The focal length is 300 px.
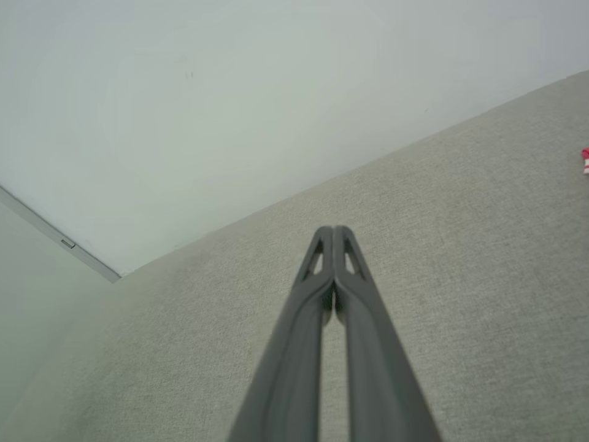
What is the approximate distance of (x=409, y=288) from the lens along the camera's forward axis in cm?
24.1

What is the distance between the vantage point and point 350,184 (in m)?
0.443

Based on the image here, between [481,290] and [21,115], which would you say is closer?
[481,290]

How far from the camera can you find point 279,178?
0.711 metres

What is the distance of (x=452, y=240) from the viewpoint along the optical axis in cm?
25.2

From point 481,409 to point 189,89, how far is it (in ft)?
2.212

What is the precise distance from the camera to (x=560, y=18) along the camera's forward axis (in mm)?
429

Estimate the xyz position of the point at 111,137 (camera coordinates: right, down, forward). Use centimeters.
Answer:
(-41.7, -19.2, 72.7)

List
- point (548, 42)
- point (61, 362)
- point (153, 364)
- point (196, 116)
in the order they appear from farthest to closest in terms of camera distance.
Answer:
point (196, 116)
point (61, 362)
point (548, 42)
point (153, 364)

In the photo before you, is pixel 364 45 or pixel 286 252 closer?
pixel 286 252

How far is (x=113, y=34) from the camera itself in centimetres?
58.8

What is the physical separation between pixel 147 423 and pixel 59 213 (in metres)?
0.831

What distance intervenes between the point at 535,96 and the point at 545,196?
0.230m

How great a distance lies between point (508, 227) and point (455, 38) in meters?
0.418

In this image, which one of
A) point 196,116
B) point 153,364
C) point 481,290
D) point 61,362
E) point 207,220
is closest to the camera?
point 481,290

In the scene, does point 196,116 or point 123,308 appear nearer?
point 123,308

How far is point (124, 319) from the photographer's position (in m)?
0.515

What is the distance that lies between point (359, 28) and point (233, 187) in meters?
0.437

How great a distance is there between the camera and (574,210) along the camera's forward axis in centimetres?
20.8

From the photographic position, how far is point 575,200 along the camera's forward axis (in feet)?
0.701

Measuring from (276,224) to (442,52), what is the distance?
0.418 metres

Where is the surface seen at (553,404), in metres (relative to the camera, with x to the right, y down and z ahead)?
(0.141, 0.101, 0.145)

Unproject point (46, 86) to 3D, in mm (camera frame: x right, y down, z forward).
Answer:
(-531, -288, 679)
